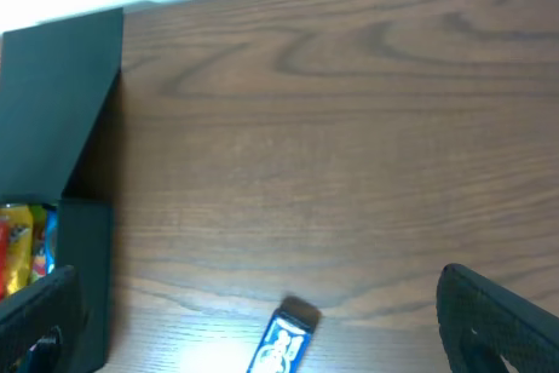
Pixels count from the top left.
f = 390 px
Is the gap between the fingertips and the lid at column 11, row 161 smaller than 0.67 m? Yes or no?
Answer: Yes
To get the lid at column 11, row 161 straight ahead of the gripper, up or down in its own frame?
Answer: Down
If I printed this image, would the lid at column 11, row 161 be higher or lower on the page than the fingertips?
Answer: Higher
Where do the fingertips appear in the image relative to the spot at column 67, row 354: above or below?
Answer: Above
